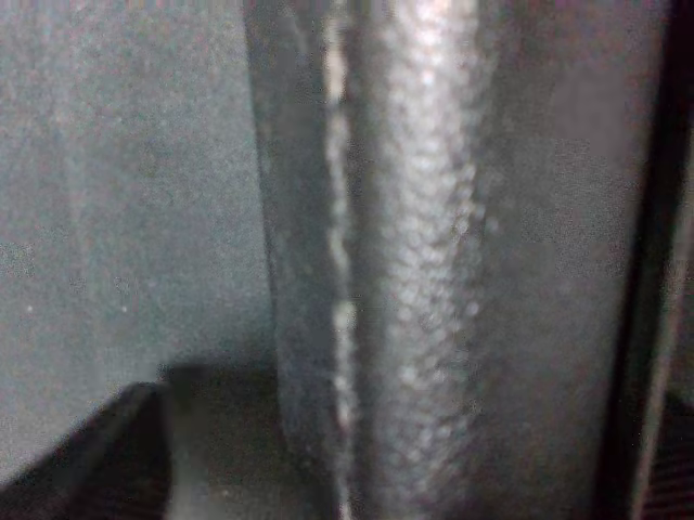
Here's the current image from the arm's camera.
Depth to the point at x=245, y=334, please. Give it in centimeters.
12.0 centimeters
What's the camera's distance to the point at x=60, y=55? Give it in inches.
4.1 inches
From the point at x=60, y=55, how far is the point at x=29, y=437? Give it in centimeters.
7.5 centimeters
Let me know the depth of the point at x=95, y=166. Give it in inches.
4.3 inches
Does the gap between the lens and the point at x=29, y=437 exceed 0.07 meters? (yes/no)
Yes
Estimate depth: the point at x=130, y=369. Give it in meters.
0.124 meters
